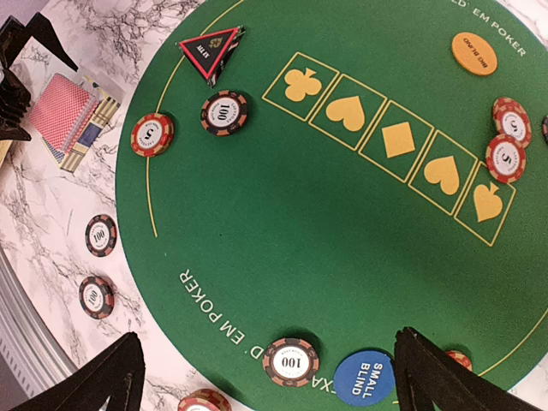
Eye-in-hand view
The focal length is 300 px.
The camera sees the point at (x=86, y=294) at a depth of 23.2 centimeters.
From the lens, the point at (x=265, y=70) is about 23.9 centimeters away.
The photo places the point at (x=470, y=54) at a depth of 20.4 centimeters.
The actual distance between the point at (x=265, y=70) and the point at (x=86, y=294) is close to 26.1 centimeters.
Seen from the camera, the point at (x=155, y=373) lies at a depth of 21.9 centimeters.
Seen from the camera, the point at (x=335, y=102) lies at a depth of 22.4 centimeters.
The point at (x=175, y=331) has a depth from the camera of 22.0 centimeters.
